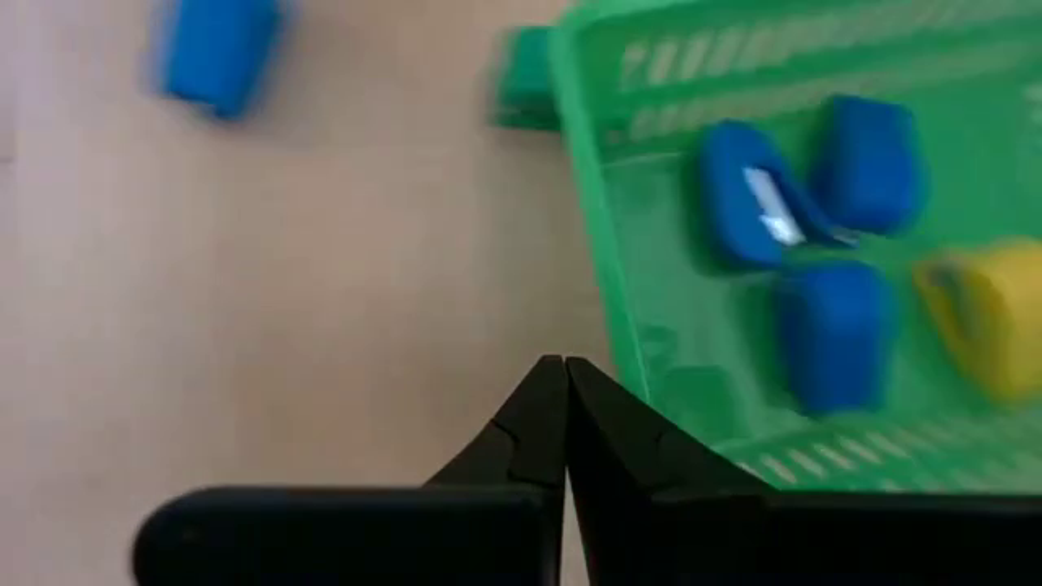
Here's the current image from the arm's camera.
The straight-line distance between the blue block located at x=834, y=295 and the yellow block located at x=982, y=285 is 4.1cm.
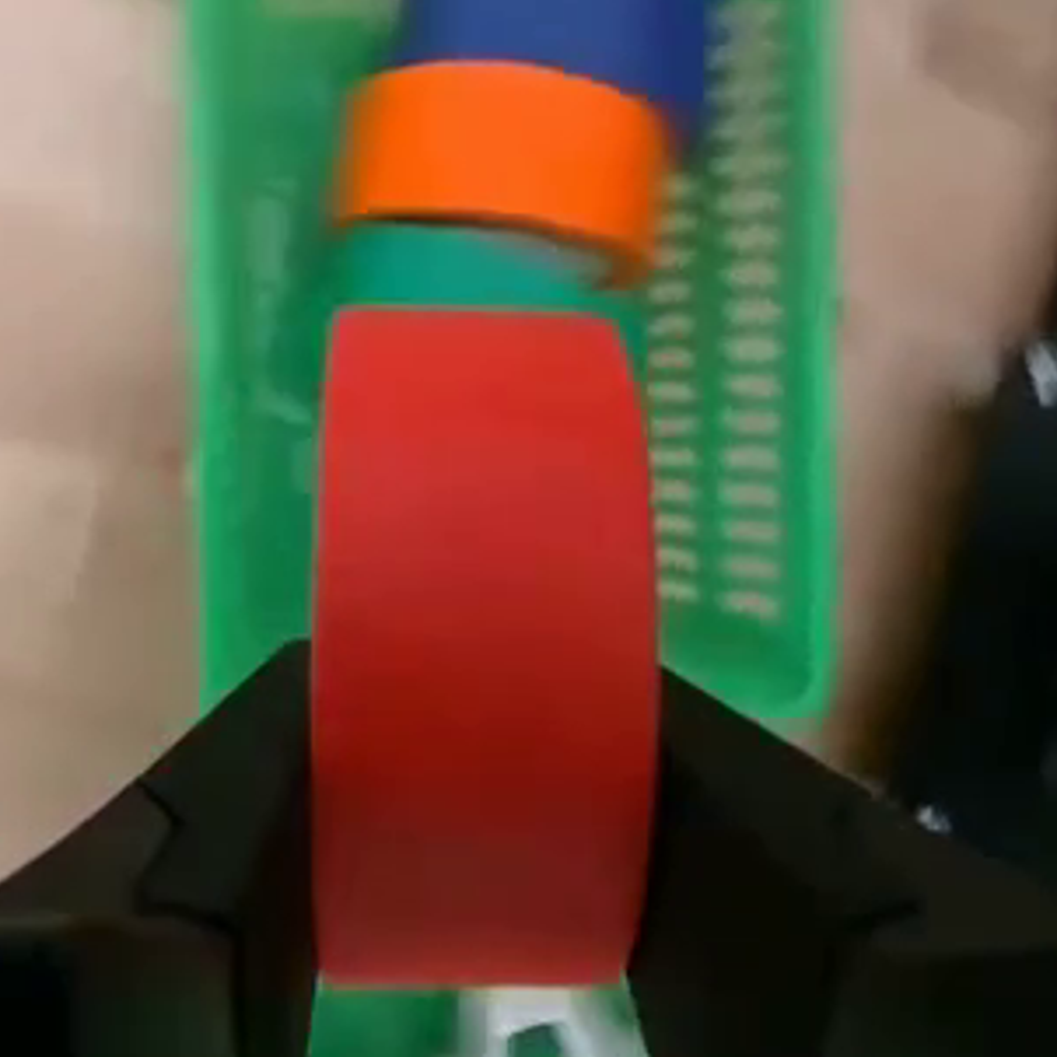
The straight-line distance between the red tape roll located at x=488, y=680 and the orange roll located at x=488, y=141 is 12.6cm.
